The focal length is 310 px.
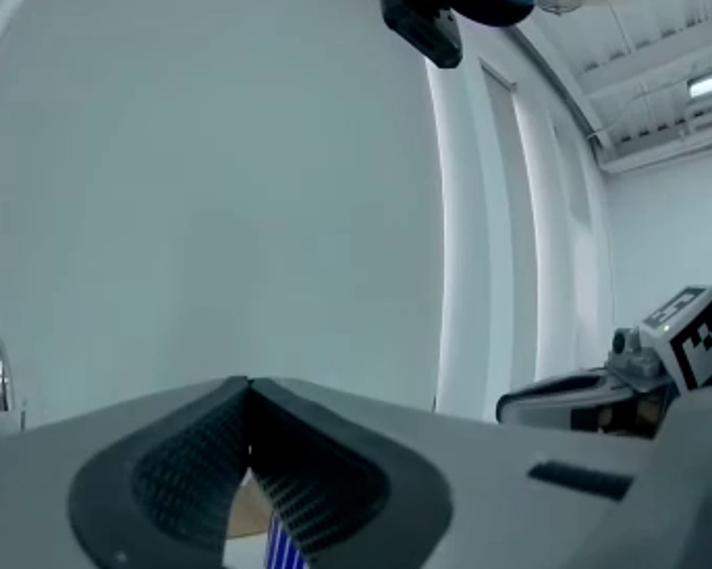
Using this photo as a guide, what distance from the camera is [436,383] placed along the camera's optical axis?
1.24 m

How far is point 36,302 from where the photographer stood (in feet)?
1.37

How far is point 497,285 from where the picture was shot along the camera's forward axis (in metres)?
1.23

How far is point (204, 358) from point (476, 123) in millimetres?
1343

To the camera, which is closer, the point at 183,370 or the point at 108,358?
the point at 108,358

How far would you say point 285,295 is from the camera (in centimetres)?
80.2

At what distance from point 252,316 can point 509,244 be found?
3.590 feet

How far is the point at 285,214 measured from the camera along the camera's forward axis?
0.80 metres

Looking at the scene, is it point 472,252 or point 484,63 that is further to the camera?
point 484,63

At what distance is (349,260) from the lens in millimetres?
945

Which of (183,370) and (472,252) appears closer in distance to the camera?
(183,370)

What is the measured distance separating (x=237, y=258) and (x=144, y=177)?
29.6 cm

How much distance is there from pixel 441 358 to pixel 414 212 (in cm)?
55.5

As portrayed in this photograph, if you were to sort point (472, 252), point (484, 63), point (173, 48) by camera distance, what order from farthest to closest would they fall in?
point (484, 63), point (472, 252), point (173, 48)

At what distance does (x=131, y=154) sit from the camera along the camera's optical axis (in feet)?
1.75

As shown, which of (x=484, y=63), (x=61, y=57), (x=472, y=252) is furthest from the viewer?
(x=484, y=63)

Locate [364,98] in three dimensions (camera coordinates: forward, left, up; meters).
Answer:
(1.014, -0.061, 0.647)

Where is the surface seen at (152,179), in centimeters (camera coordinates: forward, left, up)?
(57.0, 44.6, 23.1)

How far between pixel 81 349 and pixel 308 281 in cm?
57.9

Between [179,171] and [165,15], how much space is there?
0.49 meters

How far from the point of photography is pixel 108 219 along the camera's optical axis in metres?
0.51

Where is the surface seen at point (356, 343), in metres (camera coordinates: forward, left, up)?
(0.963, -0.003, -0.176)

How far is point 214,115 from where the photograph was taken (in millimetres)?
663
